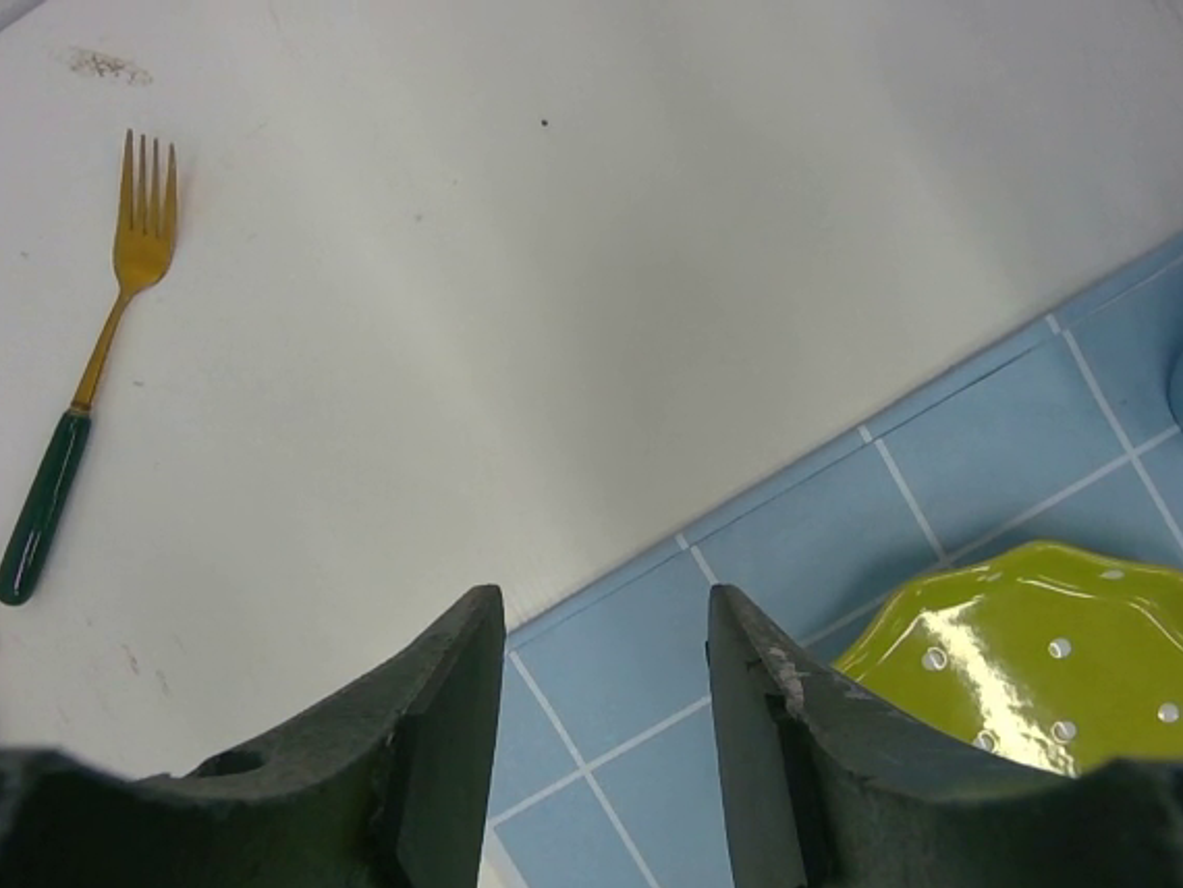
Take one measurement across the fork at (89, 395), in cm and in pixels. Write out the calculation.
True span ≈ 18.0 cm
Edge pixels: (32, 591), (159, 161)
Apparent span = √((159 − 32)² + (591 − 161)²) = 448 px
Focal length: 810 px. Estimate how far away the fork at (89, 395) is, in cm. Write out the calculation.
Distance from the camera = focal length × true span ÷ apparent span = 810 × 18.0 ÷ 448 = 32.5 cm
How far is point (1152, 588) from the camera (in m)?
0.29
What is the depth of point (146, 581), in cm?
32.5
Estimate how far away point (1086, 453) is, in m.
0.31
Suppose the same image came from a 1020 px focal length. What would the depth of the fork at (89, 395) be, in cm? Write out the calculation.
Distance from the camera = focal length × true span ÷ apparent span = 1020 × 18.0 ÷ 448 = 41.0 cm
